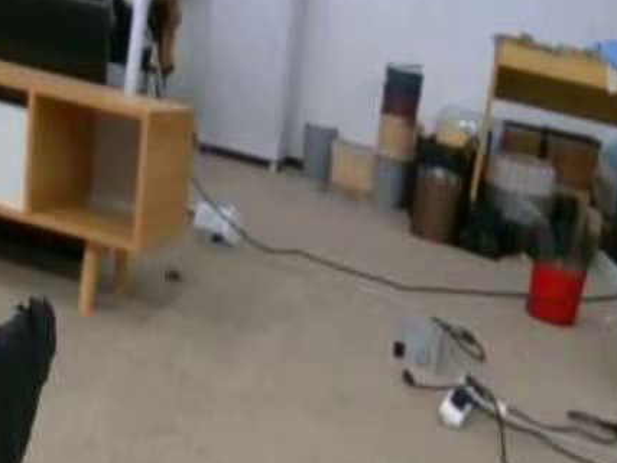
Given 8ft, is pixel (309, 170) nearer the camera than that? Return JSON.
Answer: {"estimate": false}
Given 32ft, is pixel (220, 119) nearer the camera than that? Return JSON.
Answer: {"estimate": true}
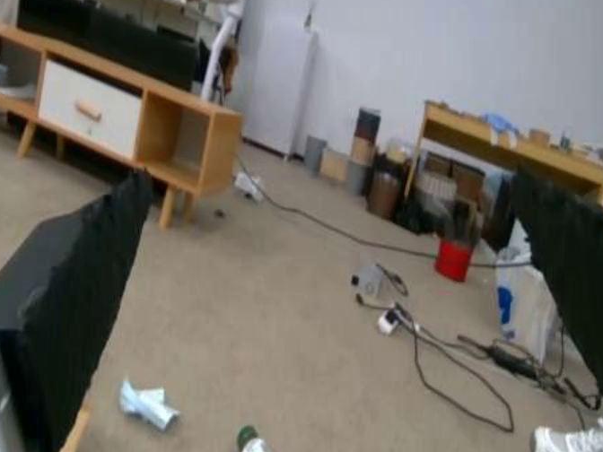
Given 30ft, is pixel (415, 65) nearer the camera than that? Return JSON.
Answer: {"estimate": true}
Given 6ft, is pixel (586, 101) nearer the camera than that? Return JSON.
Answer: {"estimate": false}
